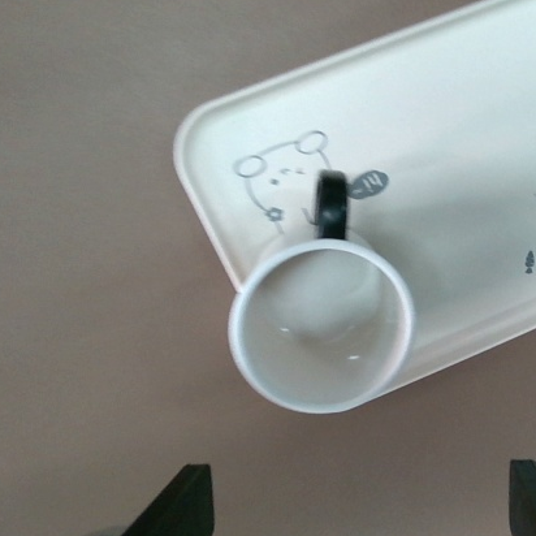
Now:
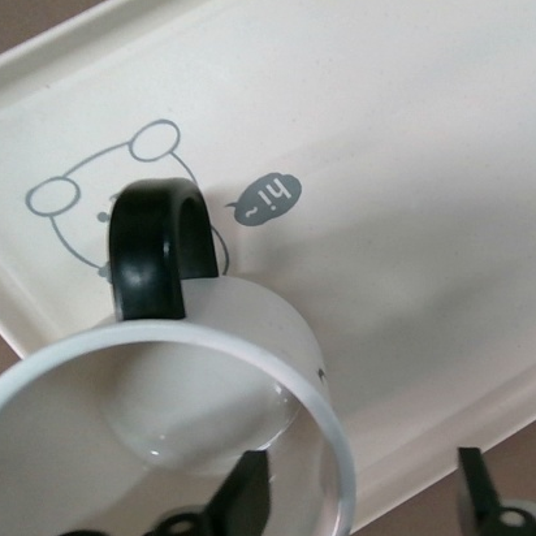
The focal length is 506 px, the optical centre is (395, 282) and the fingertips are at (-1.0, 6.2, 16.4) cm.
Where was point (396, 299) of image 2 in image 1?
[432, 255]
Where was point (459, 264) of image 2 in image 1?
[473, 240]
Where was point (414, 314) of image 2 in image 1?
[441, 266]
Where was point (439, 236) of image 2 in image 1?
[463, 221]
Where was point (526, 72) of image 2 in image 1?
[529, 131]
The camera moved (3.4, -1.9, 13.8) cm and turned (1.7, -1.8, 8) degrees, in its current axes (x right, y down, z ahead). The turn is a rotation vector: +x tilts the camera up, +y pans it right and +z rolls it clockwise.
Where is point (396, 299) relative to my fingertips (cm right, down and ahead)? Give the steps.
Match in image 1: (432, 255)
Lens distortion: small
With the camera's turn undone = (432, 255) rotated by (-1.7, 1.8, -8) degrees = (445, 264)
Disparity in x = 445 - 396 = 49 px
Pixels from centre = 445 - 395 = 50 px
Depth = (focal length * move right - pixels from centre * move ahead) / disparity = (506 * 3.4 - 50 * 13.8) / 49 = (1720.4 - 690) / 49 = 1030.4 / 49 = 21.0 cm
Right of the camera = (x - centre x) * depth / focal length = (396 - 395) * 21.0 / 506 = 0.0 cm
Down from the camera = (y - centre y) * depth / focal length = (299 - 282) * 21.0 / 506 = 0.7 cm
From the fingertips = (right, down, depth) - fingertips = (0.0, 0.7, 21.0) - (-1.0, 6.2, 16.4) = (1.0, -5.5, 4.6) cm
Between the fingers? no
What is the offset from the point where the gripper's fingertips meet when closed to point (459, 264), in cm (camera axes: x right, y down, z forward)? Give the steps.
Match in image 1: (473, 240)
Lens distortion: small, but there's too little parallax to triangulate reliably
Depth by eye ~ 21.6 cm
Right of the camera = (x - centre x) * depth / focal length = (459 - 395) * 21.6 / 506 = 2.7 cm
Down from the camera = (y - centre y) * depth / focal length = (264 - 282) * 21.6 / 506 = -0.8 cm
From the fingertips = (right, down, depth) - fingertips = (2.7, -0.8, 21.6) - (-1.0, 6.2, 16.4) = (3.7, -7.0, 5.2) cm
Between the fingers? no
